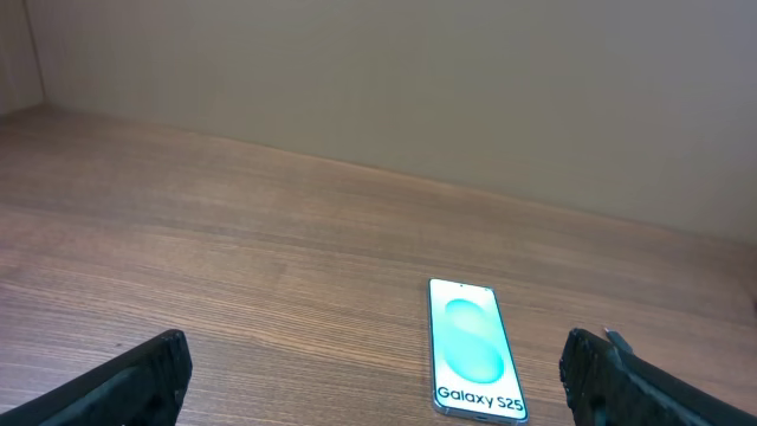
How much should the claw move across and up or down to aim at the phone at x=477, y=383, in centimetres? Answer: 7.5 cm right, 17.3 cm down
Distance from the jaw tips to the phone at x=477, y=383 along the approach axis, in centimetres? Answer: 13.5 cm
